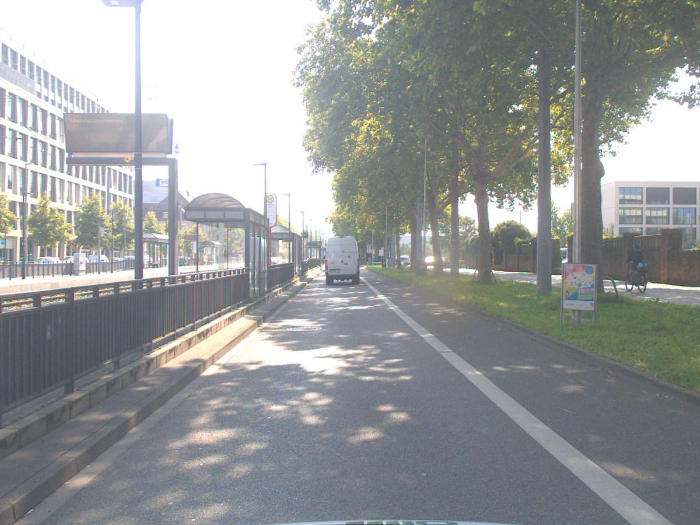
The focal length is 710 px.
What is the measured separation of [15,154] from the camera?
259ft

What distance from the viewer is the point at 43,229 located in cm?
7114

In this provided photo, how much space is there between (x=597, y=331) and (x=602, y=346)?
6.75 ft

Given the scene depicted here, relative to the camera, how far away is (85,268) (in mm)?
47869

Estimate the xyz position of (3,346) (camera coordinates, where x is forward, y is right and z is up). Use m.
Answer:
(5.33, -2.58, -0.59)

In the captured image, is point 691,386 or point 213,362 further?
point 213,362

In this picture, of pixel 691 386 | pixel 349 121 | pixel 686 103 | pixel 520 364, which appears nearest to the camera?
pixel 691 386

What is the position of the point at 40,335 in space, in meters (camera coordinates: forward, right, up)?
(5.98, -2.60, -0.59)

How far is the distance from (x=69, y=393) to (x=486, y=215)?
29.1 metres

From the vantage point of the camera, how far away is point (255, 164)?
26.6 metres

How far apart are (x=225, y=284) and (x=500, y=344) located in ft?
21.5

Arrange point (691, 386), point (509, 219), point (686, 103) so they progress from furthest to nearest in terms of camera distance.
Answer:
point (509, 219)
point (686, 103)
point (691, 386)

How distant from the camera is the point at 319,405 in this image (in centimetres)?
749

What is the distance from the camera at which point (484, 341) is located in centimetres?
1262

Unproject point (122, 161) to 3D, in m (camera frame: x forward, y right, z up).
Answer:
(11.52, -3.69, 1.57)

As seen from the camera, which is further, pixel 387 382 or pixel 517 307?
pixel 517 307

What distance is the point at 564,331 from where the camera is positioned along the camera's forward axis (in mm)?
12679

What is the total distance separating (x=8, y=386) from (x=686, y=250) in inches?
1250

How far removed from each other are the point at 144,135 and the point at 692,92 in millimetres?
18410

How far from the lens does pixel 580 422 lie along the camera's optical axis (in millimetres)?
6498

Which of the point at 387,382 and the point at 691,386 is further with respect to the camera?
the point at 387,382

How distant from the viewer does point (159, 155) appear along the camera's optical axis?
38.1 ft

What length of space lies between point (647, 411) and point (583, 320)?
24.9 feet
